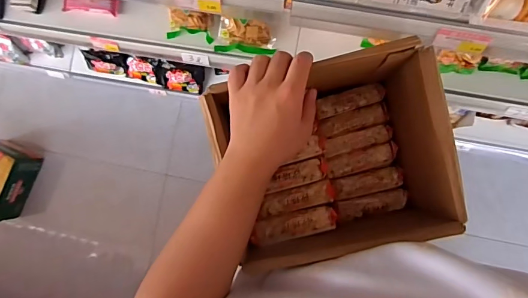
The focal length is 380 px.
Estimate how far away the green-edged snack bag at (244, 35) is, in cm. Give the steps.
Endpoints: (214, 45), (275, 50)
Physical span ≈ 14.8 cm
Span in pixels = √((275 − 214)² + (50 − 45)²) = 61 px
Distance = focal length × physical span / span in pixels = 380 × 14.8 / 61 = 92.2 cm
